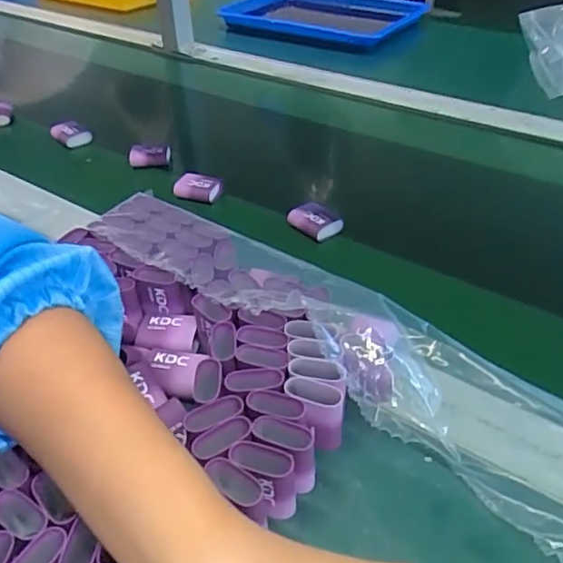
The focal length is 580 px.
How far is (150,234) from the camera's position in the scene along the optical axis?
1.524ft

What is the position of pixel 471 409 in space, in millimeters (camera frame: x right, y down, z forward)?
(119, 80, 359)

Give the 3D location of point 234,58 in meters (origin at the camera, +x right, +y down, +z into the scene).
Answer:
(-0.073, -0.351, 0.913)

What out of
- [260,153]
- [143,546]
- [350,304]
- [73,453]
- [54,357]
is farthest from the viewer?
[260,153]

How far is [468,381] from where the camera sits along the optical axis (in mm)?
372

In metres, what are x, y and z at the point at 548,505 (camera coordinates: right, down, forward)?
(0.140, 0.117, 0.300)

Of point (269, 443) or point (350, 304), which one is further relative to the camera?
point (350, 304)

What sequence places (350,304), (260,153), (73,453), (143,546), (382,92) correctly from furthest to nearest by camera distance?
(260,153) → (382,92) → (350,304) → (73,453) → (143,546)

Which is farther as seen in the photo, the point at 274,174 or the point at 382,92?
the point at 274,174

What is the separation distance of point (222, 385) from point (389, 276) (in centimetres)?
23.0

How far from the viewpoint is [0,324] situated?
0.276m

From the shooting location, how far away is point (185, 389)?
0.370 m

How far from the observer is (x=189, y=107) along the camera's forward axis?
3.206 ft

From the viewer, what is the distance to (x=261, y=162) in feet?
3.812

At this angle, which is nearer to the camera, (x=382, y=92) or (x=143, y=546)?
(x=143, y=546)

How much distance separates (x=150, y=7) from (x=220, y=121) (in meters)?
0.339

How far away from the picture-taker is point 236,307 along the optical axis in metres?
0.383

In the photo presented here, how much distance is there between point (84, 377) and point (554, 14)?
0.762 metres

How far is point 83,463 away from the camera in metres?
0.230

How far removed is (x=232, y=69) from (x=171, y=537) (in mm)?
828

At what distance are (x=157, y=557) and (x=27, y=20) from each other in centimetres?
129.2

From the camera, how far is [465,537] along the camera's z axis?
0.984 ft

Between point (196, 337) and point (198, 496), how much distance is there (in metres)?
0.221
